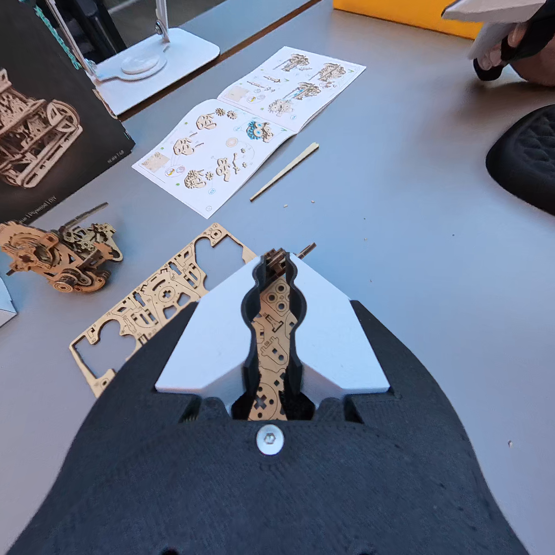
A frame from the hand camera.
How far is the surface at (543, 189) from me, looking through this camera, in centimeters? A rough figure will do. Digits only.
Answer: 19
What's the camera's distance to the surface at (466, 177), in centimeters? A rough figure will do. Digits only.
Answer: 22
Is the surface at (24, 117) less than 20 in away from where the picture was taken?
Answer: yep
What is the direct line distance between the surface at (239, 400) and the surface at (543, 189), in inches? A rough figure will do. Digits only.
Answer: 12
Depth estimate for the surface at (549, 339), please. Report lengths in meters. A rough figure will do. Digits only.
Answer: 0.16
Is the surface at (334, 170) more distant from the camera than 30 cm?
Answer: nope
